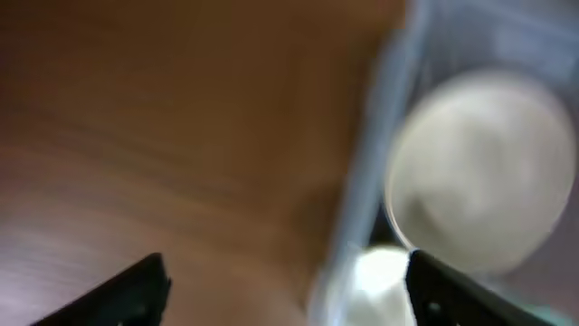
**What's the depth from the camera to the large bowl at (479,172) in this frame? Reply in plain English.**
I'd estimate 35.3 cm.

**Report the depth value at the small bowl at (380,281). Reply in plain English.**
Approximately 36.5 cm.

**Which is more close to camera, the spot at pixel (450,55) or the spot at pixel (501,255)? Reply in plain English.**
The spot at pixel (501,255) sits closer.

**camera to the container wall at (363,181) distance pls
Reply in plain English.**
I'd estimate 37.0 cm.

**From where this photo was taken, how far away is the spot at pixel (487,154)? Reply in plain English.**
I'd estimate 34.7 cm.

